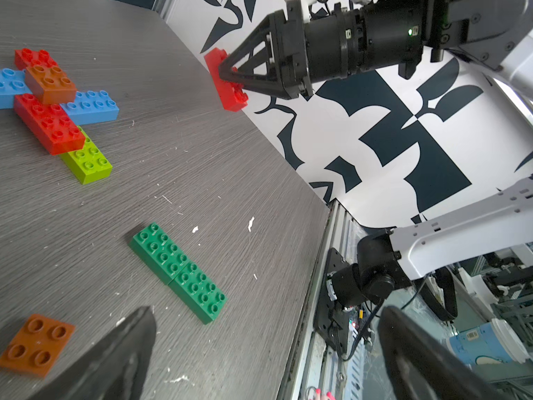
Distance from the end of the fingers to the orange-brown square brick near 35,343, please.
19.3 cm.

